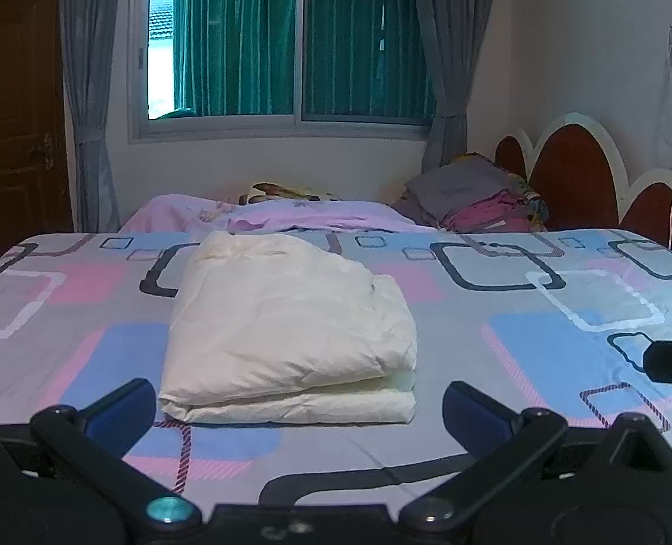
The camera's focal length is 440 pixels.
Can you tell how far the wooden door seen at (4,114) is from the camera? Approximately 5.8 feet
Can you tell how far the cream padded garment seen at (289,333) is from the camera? Approximately 1.4 feet
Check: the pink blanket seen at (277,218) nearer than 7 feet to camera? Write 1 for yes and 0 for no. 1
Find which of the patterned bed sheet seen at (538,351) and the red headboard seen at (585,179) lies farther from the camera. The red headboard
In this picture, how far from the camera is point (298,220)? Approximately 3.8 feet
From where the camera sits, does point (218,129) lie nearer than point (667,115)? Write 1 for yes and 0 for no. 0
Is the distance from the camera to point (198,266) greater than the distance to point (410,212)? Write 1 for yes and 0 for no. 0
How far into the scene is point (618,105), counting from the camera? Approximately 4.9 feet
